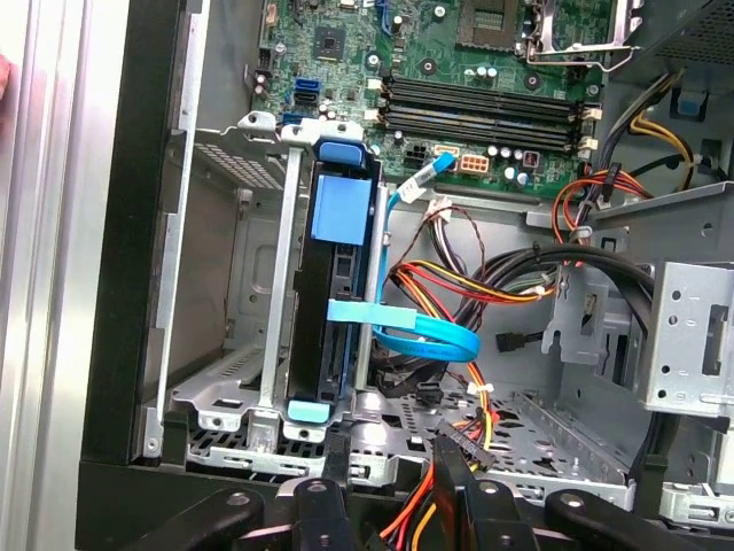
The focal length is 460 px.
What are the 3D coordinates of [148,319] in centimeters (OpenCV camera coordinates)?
(-8.3, 1.4, 17.0)

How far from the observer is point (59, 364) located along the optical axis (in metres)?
0.34

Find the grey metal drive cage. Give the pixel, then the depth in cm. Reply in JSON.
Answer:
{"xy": [224, 287], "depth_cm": 31.9}

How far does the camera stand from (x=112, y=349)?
16.7 cm

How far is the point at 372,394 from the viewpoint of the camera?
279 millimetres

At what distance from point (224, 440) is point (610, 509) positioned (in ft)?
0.52

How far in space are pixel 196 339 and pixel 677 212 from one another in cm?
26.8

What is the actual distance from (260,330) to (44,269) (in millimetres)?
171

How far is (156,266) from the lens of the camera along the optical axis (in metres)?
0.17

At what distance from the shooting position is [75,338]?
342 mm

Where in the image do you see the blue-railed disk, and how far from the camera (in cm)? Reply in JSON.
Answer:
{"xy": [307, 339], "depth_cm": 18.8}

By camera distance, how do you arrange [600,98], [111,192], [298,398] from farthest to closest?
[600,98], [298,398], [111,192]

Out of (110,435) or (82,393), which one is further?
(82,393)

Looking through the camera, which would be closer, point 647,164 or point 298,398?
point 298,398

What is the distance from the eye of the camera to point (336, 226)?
0.599 ft

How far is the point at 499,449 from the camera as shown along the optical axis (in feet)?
0.77

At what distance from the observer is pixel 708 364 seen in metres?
0.18

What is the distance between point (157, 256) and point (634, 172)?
0.33 metres

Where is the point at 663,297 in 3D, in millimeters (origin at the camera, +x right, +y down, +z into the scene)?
(118, 6, 179)
